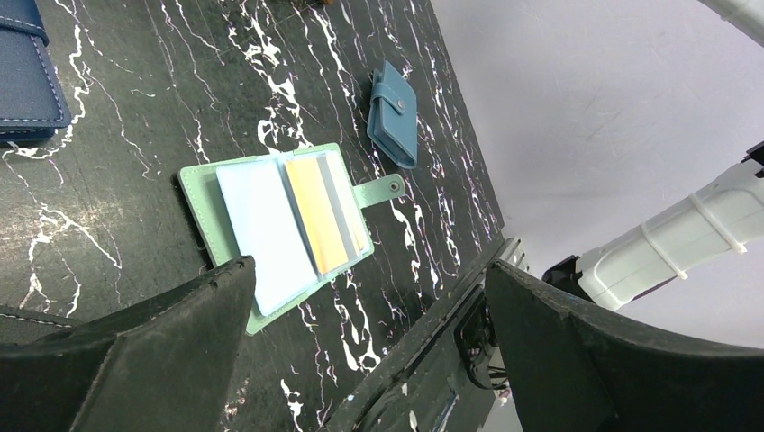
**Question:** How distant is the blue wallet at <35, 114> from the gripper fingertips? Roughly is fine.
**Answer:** 15 centimeters.

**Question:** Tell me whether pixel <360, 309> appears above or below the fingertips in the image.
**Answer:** Below.

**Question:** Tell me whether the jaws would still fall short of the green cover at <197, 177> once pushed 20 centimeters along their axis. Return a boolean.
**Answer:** False

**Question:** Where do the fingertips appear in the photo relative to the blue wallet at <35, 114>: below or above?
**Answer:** Below.

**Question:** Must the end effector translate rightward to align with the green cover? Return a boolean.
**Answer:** False

